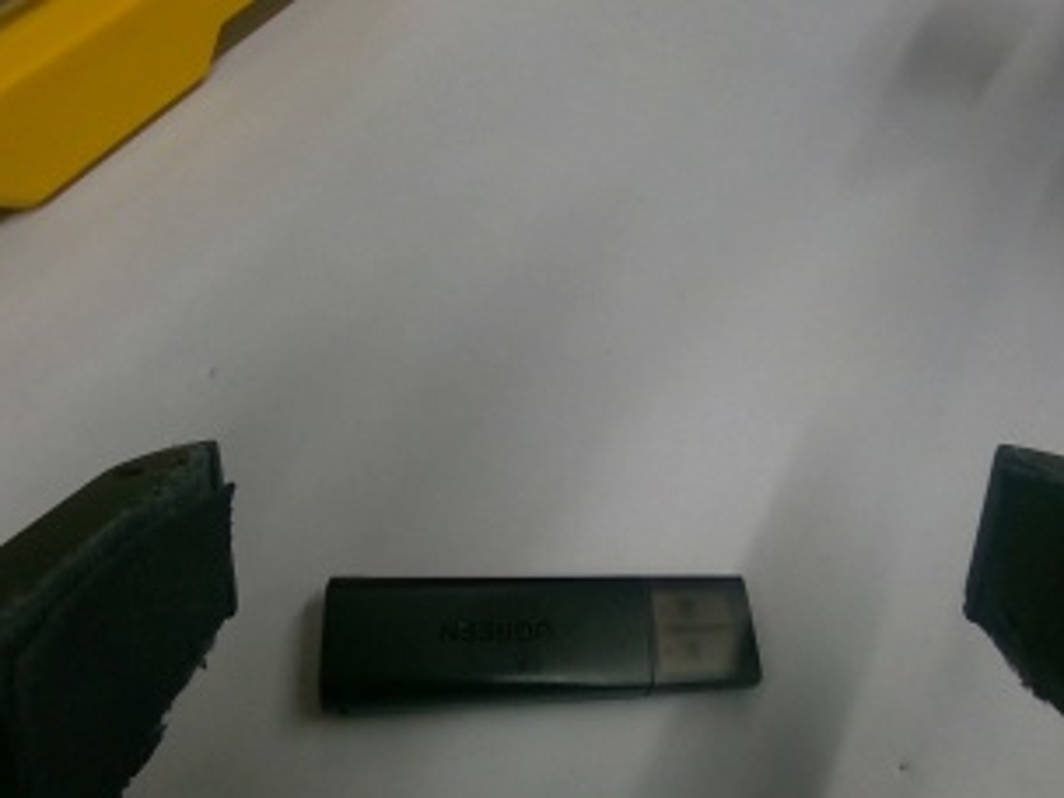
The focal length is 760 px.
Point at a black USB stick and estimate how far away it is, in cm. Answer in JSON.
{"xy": [432, 638], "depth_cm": 10.7}
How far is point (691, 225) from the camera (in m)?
0.163
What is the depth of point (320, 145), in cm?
16.7
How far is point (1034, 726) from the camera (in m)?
0.116
